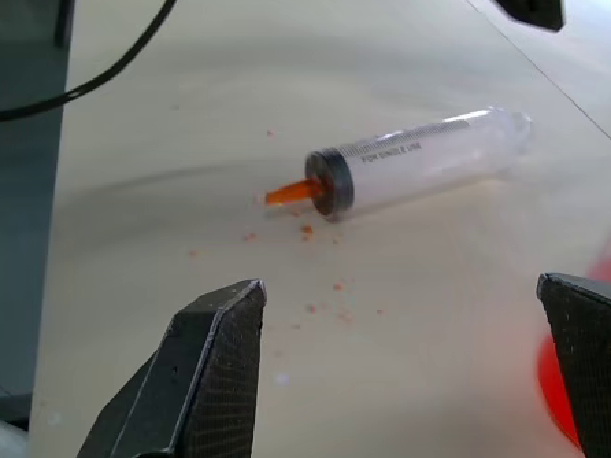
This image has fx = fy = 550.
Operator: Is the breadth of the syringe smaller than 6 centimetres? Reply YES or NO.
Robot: YES
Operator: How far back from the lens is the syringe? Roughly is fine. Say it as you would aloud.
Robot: thirty-one centimetres
